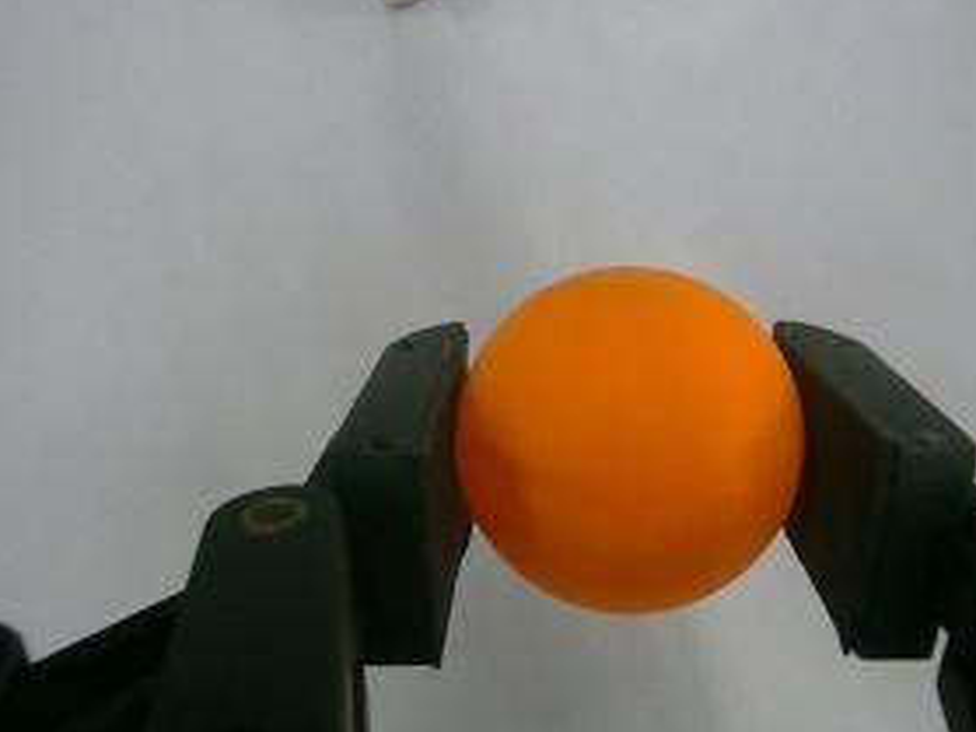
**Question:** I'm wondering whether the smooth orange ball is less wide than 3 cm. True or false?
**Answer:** false

